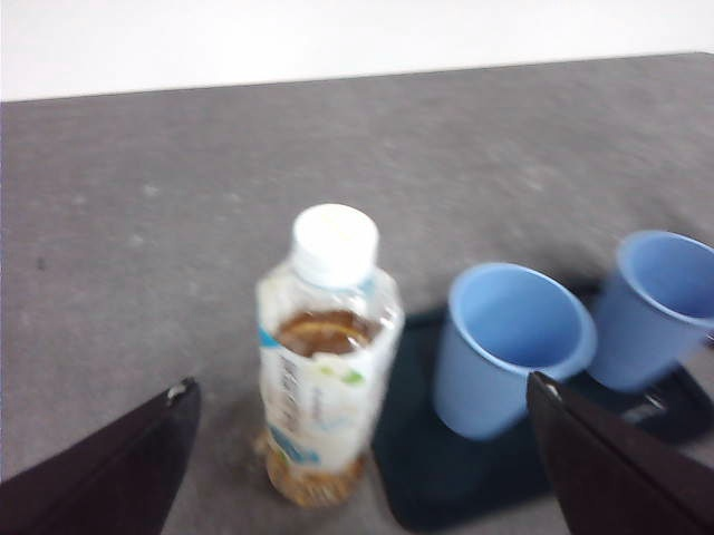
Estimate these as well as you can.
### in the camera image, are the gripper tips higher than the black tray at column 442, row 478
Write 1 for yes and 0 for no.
1

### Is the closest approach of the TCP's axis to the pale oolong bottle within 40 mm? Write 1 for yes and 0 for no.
1

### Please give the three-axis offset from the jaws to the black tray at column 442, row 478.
right 50 mm; down 179 mm; forward 163 mm

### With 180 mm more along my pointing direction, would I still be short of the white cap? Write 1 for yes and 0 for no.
0

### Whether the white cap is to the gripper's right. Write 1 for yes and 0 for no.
0

